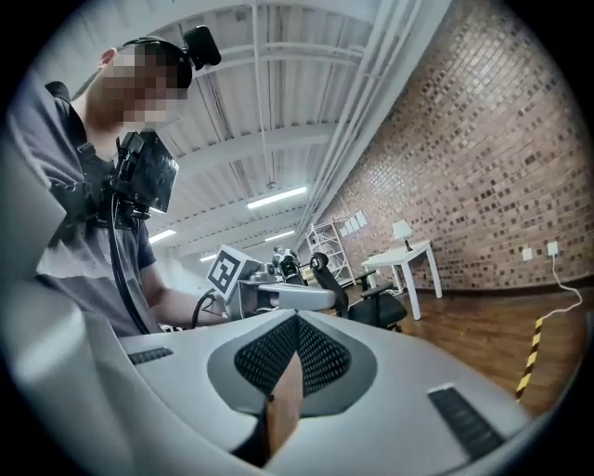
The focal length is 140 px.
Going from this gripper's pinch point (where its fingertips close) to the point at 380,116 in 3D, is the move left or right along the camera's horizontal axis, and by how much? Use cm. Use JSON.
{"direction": "right", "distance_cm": 113.0}

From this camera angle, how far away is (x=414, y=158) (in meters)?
1.212

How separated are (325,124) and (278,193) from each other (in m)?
1.445

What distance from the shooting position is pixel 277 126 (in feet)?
5.729

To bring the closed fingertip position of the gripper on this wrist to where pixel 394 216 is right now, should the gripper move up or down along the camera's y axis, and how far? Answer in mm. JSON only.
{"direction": "up", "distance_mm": 337}

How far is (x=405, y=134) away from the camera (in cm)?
118.0

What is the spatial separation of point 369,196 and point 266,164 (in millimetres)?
1788

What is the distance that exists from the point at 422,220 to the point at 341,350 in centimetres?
203.3

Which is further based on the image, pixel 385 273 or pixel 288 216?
pixel 288 216

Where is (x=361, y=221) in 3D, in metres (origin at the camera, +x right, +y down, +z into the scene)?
(1.317, -0.276, 2.649)

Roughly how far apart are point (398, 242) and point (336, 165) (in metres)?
1.726

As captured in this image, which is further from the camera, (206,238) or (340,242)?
(206,238)

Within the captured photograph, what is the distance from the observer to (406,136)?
117.1 centimetres

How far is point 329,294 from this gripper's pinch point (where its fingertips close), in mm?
80

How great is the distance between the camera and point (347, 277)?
3.771 metres

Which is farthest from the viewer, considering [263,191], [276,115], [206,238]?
[206,238]

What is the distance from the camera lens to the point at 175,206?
2.456 metres

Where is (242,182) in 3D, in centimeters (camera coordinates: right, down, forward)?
(-110.1, -109.2, 269.3)

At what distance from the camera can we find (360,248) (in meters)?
2.935

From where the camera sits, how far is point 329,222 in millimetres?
3873

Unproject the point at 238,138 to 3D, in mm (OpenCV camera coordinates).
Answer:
(-811, -1354, 1654)

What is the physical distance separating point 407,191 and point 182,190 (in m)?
3.642

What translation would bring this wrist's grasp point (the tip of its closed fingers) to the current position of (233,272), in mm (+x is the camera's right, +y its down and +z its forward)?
(-84, 2, 84)

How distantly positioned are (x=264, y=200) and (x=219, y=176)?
963 mm

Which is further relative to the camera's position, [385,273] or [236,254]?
[385,273]

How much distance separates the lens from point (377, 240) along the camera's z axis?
2.331 metres

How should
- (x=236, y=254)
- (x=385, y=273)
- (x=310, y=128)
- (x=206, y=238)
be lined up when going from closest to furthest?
(x=236, y=254) < (x=310, y=128) < (x=385, y=273) < (x=206, y=238)
